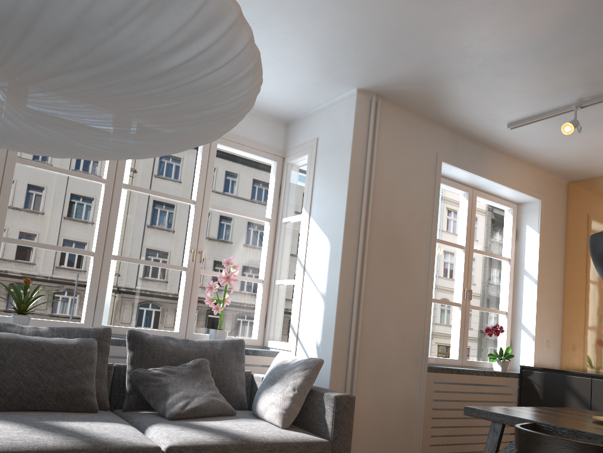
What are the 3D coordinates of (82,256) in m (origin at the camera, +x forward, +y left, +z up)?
(53.26, 22.28, -3.06)

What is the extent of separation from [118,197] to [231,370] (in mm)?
1502

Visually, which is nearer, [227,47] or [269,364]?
[227,47]

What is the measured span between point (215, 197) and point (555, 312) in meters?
50.9

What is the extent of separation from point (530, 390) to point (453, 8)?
3.32m

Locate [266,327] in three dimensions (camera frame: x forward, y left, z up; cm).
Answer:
(436, 30, -85)

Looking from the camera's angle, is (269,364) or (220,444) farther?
(269,364)

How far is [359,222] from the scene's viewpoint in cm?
384

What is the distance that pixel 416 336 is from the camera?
4.04 metres

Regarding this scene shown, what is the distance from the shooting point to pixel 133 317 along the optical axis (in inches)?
2006

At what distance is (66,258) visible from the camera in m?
52.9

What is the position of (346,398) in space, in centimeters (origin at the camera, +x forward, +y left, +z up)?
(289, -26, -96)

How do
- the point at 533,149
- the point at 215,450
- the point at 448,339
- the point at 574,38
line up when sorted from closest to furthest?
the point at 215,450 < the point at 574,38 < the point at 533,149 < the point at 448,339

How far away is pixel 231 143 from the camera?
4.39 m

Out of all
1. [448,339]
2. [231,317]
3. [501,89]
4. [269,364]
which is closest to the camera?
[501,89]

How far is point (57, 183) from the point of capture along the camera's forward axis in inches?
2116

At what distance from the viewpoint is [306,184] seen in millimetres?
4280

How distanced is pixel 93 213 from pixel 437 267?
1373 inches

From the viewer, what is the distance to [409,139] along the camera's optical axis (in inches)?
166

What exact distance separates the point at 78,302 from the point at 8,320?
176 ft

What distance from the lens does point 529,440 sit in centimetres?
208

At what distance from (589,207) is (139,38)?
5.24m

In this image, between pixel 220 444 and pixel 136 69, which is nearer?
pixel 136 69
